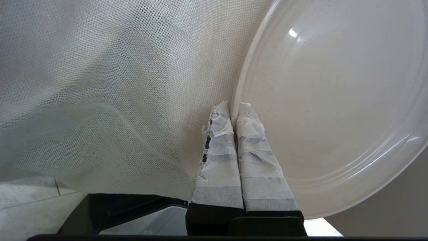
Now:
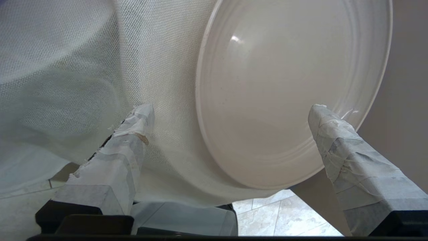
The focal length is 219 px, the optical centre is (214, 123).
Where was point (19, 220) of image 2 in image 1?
[29, 228]
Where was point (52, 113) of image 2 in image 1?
[44, 153]
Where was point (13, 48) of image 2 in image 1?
out of view
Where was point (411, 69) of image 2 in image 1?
out of view
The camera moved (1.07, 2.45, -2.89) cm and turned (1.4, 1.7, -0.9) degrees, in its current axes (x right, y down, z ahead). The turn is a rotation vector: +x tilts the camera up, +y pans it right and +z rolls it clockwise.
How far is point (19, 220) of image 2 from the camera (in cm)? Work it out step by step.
Match in image 1: (29, 228)
Lens distortion: small
Corrected for the turn = (29, 228) rotated by (-1.4, -1.7, 0.9) degrees = (13, 234)
Shift in y = 234 - 220 = 14 px
Pixels from centre = 234 - 123 = 111 px
Depth = (focal length * move down - pixels from centre * move ahead) / shift = (219 * 2.45 - 111 * (-2.89)) / 14 = (536.55 - (-320.79)) / 14 = 857.34 / 14 = 61.2 cm
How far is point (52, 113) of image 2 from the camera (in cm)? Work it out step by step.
Match in image 1: (44, 153)
Lens distortion: small
Corrected for the turn = (44, 153) rotated by (-1.4, -1.7, 0.9) degrees = (32, 156)
Shift in y = 156 - 113 = 43 px
Pixels from centre = 156 - 123 = 33 px
Depth = (focal length * move down - pixels from centre * move ahead) / shift = (219 * 2.45 - 33 * (-2.89)) / 43 = (536.55 - (-95.37)) / 43 = 631.92 / 43 = 14.7 cm
